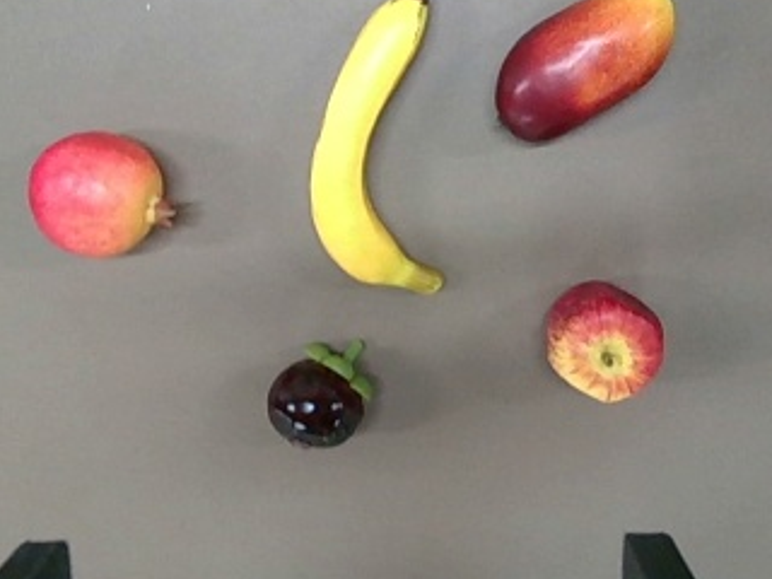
The camera is separated from the small red apple at (604, 343) by 556mm.
Along where the gripper points, the separation between its tips and the yellow banana at (360, 133) is 415mm.
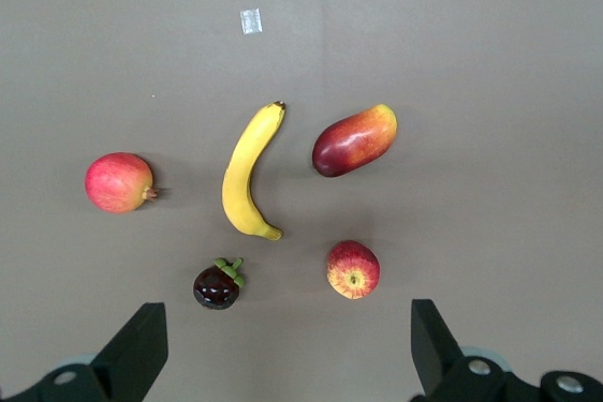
The camera is separated from the round red fruit at (119, 182) by 506mm.
Along where the gripper points, the separation between its tips and the yellow banana at (246, 172) is 381mm.
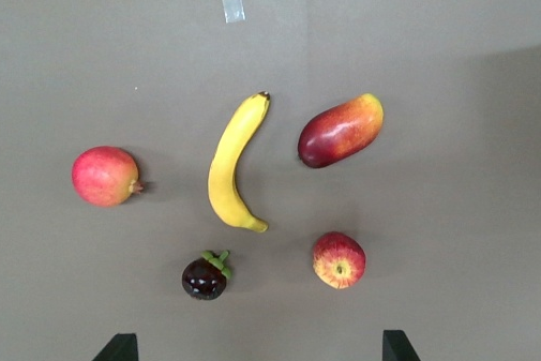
The camera is separated from the banana at (225, 167) by 539mm.
Along where the gripper points, the separation between its tips and the fruit at (204, 279) is 384mm.
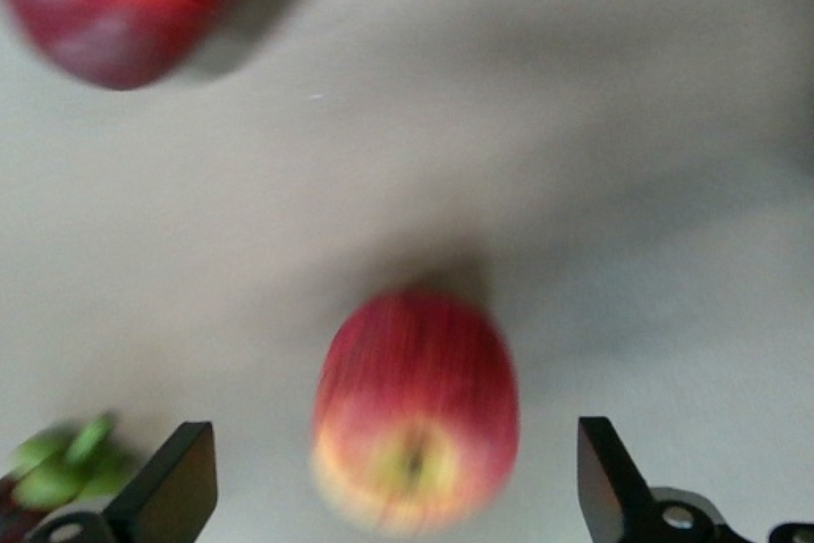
The camera is separated from the dark mangosteen at (38, 489) by 249mm.
Along where the gripper points, the separation between its tips and the blurred apple at (417, 412) is 16mm.
